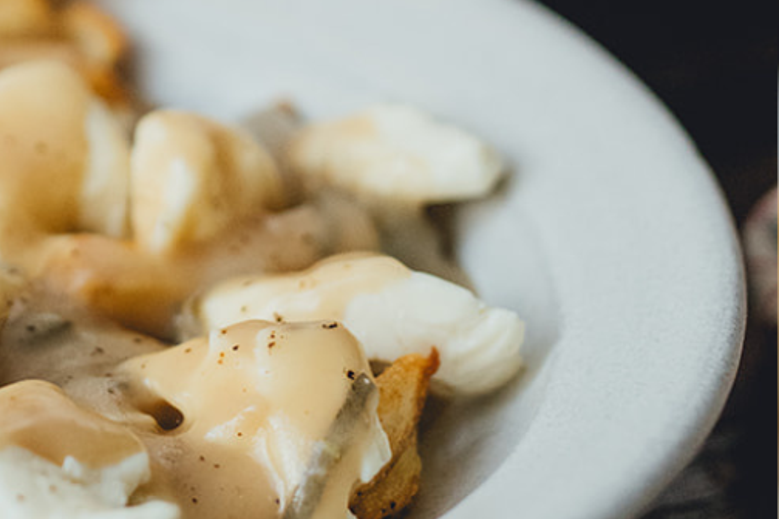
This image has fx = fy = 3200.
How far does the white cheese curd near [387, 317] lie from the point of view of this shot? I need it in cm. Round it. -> 42 centimeters.
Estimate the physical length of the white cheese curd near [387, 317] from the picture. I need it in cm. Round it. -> 4 centimeters.
